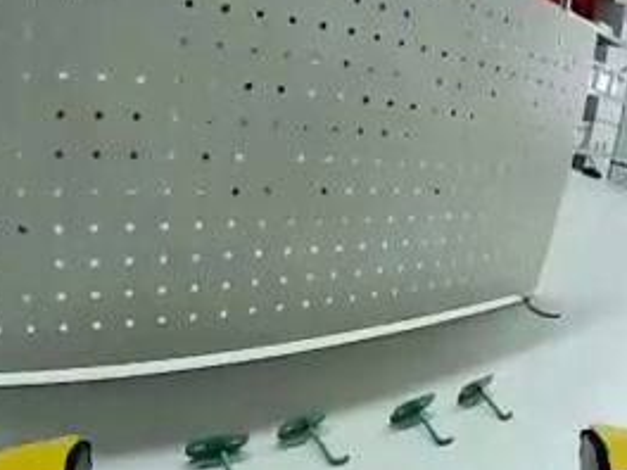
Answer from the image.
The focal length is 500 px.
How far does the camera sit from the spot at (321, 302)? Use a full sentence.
From the lens, the spot at (321, 302) is about 45.2 cm away.
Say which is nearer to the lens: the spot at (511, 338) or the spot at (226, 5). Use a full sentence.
Of the spot at (511, 338) and the spot at (226, 5), the shallower in depth is the spot at (226, 5).
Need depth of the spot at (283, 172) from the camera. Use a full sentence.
The camera sees the spot at (283, 172) at a depth of 38.2 cm.
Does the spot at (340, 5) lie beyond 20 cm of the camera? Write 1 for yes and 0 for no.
1
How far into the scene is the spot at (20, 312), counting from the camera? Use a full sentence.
From the viewpoint of this photo, the spot at (20, 312) is 31.5 cm away.
